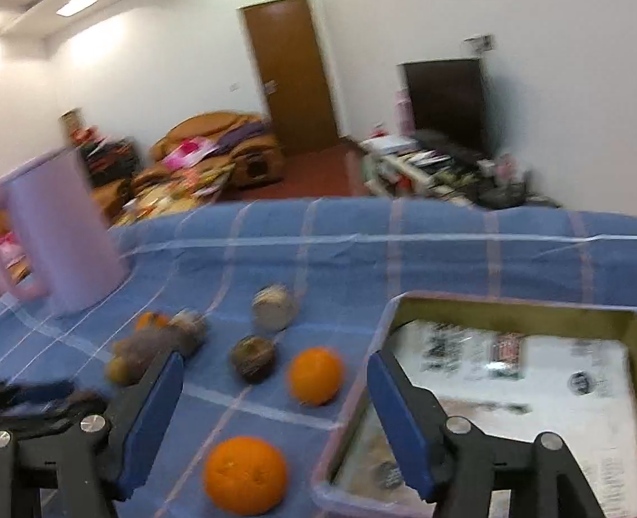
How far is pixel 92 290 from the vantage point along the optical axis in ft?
1.275

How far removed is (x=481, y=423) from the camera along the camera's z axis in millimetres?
180

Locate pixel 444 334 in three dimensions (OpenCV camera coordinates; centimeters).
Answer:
(9.4, 5.4, 23.9)

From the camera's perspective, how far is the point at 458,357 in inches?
8.86

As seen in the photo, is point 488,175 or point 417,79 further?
point 417,79

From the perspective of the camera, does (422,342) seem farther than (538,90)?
No

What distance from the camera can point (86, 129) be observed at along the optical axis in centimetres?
343.2

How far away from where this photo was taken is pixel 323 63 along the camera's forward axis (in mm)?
3861

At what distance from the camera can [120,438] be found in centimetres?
6.3

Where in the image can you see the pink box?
(400, 510)

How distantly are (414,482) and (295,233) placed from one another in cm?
29.4

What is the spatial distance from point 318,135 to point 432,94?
2821 millimetres

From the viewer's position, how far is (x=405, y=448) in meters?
0.079

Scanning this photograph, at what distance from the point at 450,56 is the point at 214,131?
109.76 inches

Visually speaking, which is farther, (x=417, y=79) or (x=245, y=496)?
(x=417, y=79)

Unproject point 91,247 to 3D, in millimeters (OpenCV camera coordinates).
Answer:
(-299, -17, 386)

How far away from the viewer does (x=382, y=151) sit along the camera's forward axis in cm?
201.5

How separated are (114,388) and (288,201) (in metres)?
0.264
